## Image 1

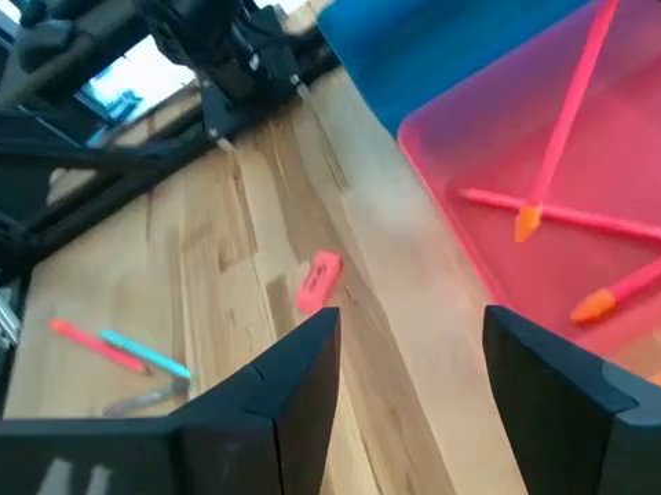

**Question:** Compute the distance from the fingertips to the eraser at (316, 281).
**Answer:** approx. 251mm

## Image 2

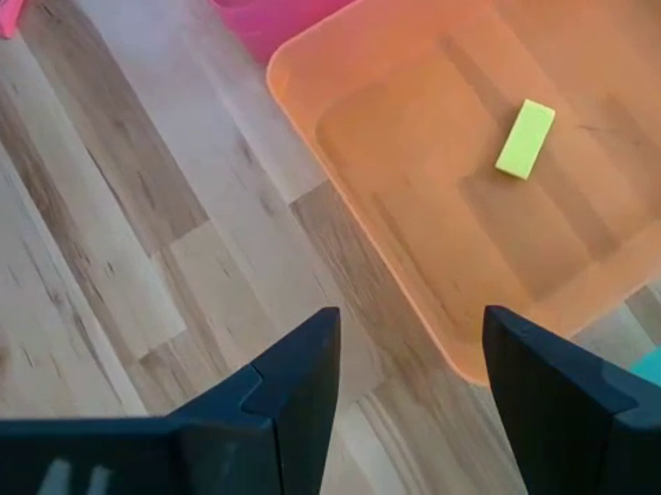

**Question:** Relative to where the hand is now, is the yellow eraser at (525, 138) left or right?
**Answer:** right

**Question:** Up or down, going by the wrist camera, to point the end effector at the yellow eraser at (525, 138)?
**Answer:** up

